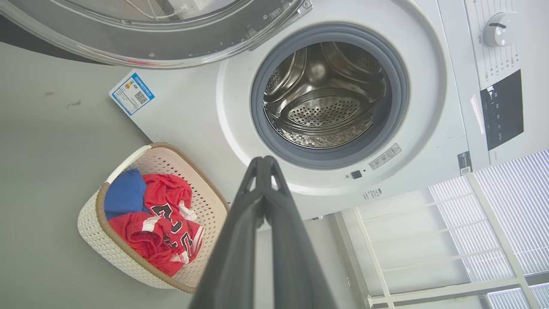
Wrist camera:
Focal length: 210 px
Need the closer of point (193, 87) and point (444, 229) to the camera.
A: point (444, 229)
B: point (193, 87)
Answer: B
Need the closer of point (247, 83) and point (95, 73) to the camera.
A: point (95, 73)
B: point (247, 83)
Answer: B
What is the depth value of point (285, 143)?
A: 92.2 centimeters
B: 57.1 centimeters
C: 148.9 centimeters
D: 35.4 centimeters
Answer: B
From where this photo was taken, how far away is point (93, 109)?
A: 103.6 centimeters
B: 52.3 centimeters
C: 26.4 centimeters
Answer: B
Distance between point (274, 108) and point (247, 83) please
A: 9.1 centimeters
B: 6.2 centimeters
Answer: A
Checking: how far is point (285, 143) from point (193, 87)?
A: 26.7 centimeters
B: 14.4 centimeters
C: 49.5 centimeters
D: 7.8 centimeters
Answer: A
Say the depth of point (274, 108).
A: 53.2 centimeters
B: 113.5 centimeters
C: 24.9 centimeters
Answer: A
